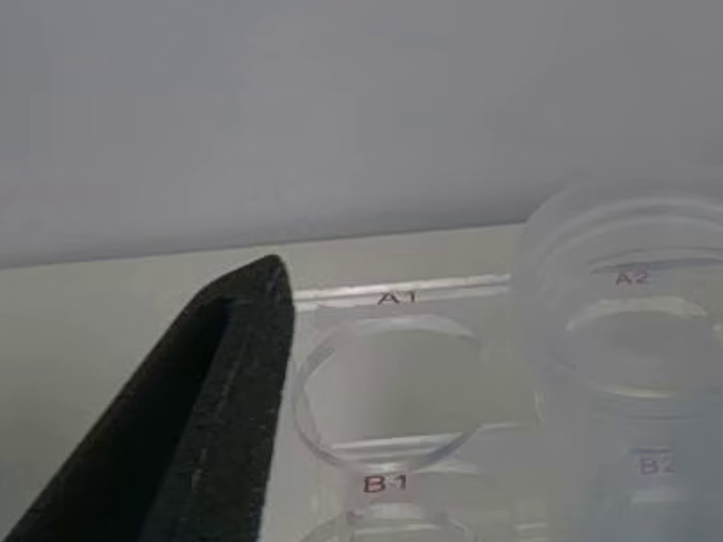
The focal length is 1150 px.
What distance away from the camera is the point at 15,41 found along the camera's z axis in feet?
0.930

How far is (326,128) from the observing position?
0.970ft

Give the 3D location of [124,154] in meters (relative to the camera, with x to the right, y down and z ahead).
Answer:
(-0.058, -0.029, 0.305)

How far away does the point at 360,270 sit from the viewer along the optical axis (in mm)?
310

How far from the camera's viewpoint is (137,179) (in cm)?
31.0

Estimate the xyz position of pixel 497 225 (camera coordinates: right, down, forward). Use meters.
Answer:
(0.038, -0.012, 0.312)

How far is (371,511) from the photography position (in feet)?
0.682

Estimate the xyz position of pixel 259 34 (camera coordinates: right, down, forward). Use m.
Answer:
(-0.022, -0.055, 0.278)

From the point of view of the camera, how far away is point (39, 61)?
0.287 m

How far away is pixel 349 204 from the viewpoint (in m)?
0.312

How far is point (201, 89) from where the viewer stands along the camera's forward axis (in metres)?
0.290

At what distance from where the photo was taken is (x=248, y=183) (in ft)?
1.014
